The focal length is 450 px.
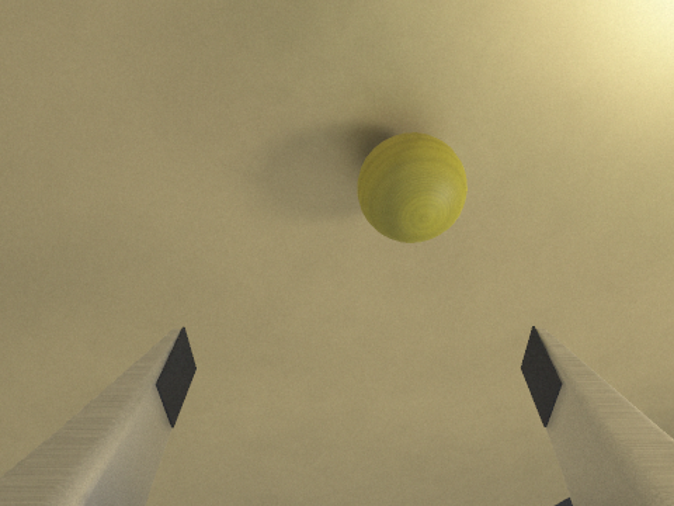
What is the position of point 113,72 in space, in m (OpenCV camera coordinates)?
(-0.073, -0.059, 0.149)

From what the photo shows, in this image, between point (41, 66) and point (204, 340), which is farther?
point (204, 340)

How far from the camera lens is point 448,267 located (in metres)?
0.216

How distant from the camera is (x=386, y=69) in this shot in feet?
0.514

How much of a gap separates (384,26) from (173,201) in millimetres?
102

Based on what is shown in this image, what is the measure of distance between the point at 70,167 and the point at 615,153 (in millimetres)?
216

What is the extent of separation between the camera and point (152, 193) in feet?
0.580

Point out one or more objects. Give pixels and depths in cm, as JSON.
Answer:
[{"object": "ball", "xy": [412, 187], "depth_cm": 14.4}]

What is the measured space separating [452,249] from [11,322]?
0.204 m

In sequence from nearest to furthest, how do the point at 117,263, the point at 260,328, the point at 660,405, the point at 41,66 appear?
the point at 41,66 < the point at 117,263 < the point at 260,328 < the point at 660,405

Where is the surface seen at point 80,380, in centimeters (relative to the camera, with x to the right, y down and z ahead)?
(-13.2, 6.5, 23.7)

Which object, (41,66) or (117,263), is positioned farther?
(117,263)

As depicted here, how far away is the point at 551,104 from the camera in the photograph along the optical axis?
17.0 cm

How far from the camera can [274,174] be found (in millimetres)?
177

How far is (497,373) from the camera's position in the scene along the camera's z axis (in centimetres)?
27.4

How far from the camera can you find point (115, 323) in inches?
8.51

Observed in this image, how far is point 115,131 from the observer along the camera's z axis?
16.1cm

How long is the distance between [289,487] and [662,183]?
0.303 metres
